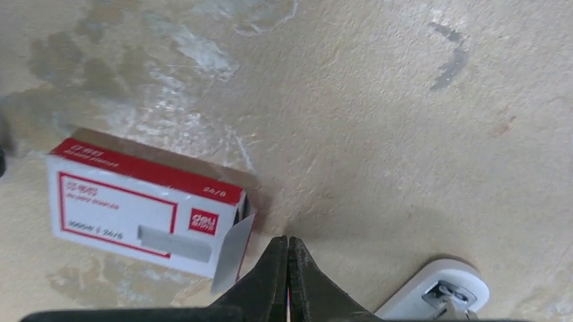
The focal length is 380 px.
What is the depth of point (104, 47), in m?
0.122
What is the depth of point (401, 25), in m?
0.113
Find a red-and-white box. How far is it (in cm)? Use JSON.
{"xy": [150, 204], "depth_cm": 13.5}
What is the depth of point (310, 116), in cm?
13.0
